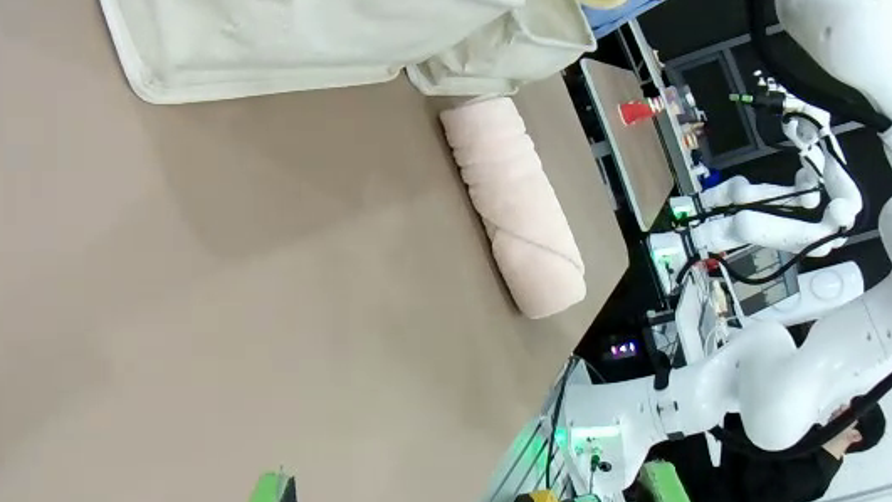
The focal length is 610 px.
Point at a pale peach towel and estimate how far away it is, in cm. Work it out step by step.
Location: (536, 254)
Edge pixels: (476, 103), (559, 312)
Span in pixels = sqrt((559 - 476)^2 + (312 - 103)^2) = 225 px
Physical span ≈ 20.9 cm
Depth = focal length * physical span / span in pixels = 610 * 20.9 / 225 = 56.7 cm
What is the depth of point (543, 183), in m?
0.557
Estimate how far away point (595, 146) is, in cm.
188.9
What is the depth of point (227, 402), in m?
0.282
